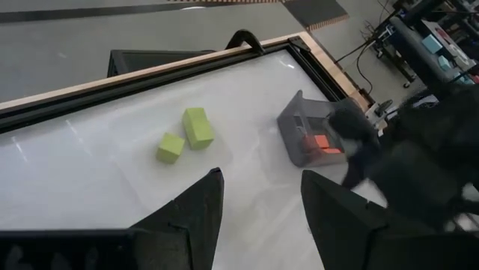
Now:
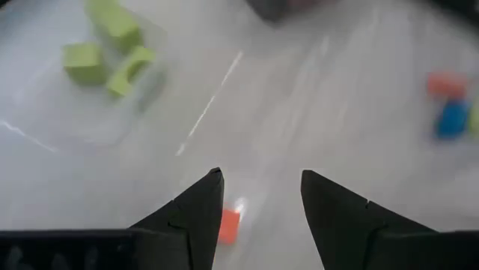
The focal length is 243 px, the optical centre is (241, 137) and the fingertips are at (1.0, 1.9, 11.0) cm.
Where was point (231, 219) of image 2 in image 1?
out of view
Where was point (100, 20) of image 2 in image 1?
[192, 126]
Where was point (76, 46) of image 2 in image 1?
[170, 137]
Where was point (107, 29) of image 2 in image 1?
[194, 133]
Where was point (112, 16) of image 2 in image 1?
[200, 127]
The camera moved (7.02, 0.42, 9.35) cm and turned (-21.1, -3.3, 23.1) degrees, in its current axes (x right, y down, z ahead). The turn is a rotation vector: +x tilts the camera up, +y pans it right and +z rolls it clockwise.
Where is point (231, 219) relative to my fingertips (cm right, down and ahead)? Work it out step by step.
Match in image 1: out of view, so can't triangulate
Estimated depth: about 22.6 cm
Right of the camera = (x - centre x) * depth / focal length = (231 - 241) * 22.6 / 243 = -0.9 cm
Down from the camera = (y - centre y) * depth / focal length = (219 - 137) * 22.6 / 243 = 7.6 cm
From the fingertips = (right, down, depth) - fingertips = (-0.9, 7.6, 22.6) - (1.0, 1.9, 11.0) = (-1.9, 5.7, 11.6) cm
Would closing now pinch that exact spot? no
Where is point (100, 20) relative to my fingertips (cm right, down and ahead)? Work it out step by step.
Match in image 1: (192, 126)
Lens distortion: small
With the camera's turn undone = (192, 126) rotated by (21.1, 3.3, -23.1) degrees = (184, 53)
Shift in x = 184 - 100 = 84 px
Pixels from centre = 184 - 241 = -57 px
Depth = (focal length * move right - pixels from centre * move ahead) / shift = (243 * 7.02 - (-57) * 9.35) / 84 = (1705.86 - (-532.95)) / 84 = 2238.81 / 84 = 26.7 cm
Right of the camera: about -15.7 cm
Down from the camera: about -13.0 cm
From the fingertips = (right, down, depth) - fingertips = (-15.7, -13.0, 26.7) - (1.0, 1.9, 11.0) = (-16.7, -14.9, 15.7) cm
Would closing now pinch that exact spot? no
